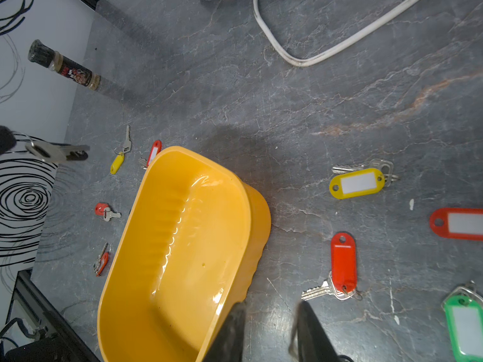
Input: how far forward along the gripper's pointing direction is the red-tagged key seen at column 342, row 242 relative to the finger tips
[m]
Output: 0.095 meters
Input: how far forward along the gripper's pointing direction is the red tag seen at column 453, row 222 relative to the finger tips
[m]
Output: 0.073 meters
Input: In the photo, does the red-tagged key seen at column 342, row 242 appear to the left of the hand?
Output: no
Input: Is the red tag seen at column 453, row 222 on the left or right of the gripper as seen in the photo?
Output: right
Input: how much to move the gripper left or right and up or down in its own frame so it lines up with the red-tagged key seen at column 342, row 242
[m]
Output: right 0.066 meters, down 0.045 meters
